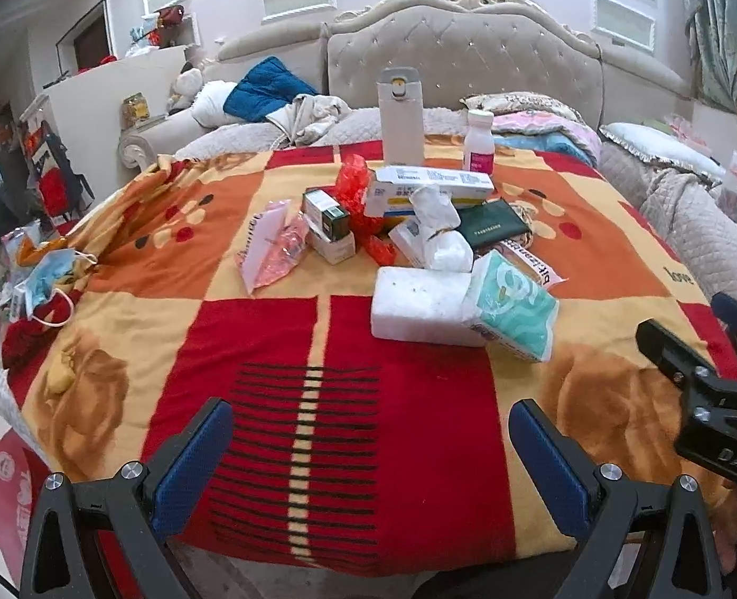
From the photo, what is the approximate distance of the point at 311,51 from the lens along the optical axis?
1394 mm

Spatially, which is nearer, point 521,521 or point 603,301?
point 521,521

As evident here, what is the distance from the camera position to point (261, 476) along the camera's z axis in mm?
176

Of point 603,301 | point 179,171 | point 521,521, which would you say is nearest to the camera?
point 521,521

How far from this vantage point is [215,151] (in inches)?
47.05

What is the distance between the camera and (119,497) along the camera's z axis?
4.9 centimetres

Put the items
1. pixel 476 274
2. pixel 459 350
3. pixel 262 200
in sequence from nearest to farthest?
pixel 476 274 → pixel 459 350 → pixel 262 200

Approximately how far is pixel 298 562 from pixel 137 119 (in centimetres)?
189.1

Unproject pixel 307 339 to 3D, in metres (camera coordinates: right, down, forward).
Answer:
(-0.049, 0.032, 0.256)

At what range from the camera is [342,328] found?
0.856ft

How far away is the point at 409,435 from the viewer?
18.9cm

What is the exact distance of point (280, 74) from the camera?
4.647 ft

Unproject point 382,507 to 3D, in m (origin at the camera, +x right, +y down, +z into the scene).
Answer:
(0.008, 0.118, 0.158)

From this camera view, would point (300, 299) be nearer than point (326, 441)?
No

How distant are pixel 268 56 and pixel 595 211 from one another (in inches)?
74.33

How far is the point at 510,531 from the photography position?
13.7cm

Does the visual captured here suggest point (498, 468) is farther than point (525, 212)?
No

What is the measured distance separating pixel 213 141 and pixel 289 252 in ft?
4.396

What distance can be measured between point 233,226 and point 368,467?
354 millimetres

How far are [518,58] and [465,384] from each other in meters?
1.676

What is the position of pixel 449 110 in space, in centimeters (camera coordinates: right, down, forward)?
(38.2, -90.8, 134.0)

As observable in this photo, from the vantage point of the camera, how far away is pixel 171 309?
0.296m

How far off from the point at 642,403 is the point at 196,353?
0.371m
